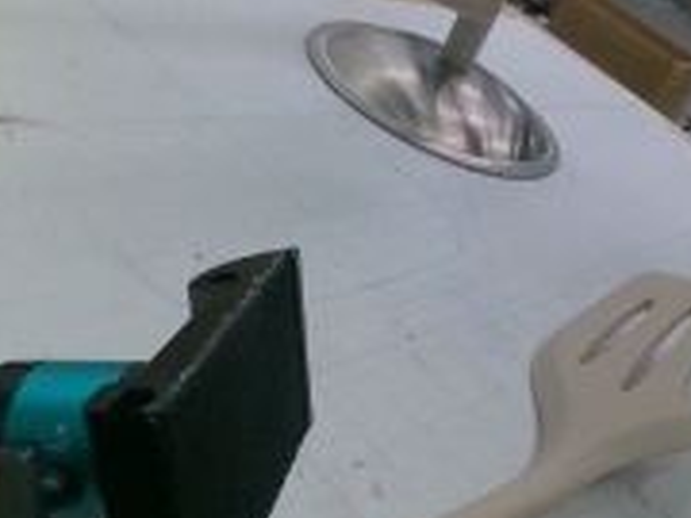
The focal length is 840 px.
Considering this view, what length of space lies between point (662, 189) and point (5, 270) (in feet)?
1.241

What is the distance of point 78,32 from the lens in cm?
35.3

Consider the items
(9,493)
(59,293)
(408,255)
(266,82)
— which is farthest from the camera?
(266,82)

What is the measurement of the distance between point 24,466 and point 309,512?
141 millimetres

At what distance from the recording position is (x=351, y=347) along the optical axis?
0.258 meters

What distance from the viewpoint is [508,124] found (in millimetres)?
443

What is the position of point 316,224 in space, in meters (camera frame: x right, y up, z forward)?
(-0.009, 0.012, 0.306)

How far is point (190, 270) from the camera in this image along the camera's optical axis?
0.261m

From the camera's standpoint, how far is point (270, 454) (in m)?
0.095

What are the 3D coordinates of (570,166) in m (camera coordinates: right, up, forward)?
(0.126, 0.051, 0.452)

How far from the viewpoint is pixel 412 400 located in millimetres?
249

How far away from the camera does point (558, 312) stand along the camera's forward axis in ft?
1.054

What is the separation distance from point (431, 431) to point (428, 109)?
214 millimetres

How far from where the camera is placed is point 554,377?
0.892 ft

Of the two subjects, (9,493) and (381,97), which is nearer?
(9,493)

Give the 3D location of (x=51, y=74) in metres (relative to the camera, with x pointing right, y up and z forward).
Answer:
(-0.101, 0.065, 0.319)

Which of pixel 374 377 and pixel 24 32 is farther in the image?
pixel 24 32

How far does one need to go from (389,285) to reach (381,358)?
0.128 ft

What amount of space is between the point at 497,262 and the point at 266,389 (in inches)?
9.89

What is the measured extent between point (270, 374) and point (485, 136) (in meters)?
0.344

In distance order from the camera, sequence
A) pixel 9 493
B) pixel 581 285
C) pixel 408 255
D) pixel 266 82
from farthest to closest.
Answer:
pixel 266 82 → pixel 581 285 → pixel 408 255 → pixel 9 493

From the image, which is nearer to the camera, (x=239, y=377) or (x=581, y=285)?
(x=239, y=377)

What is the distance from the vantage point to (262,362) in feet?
0.303
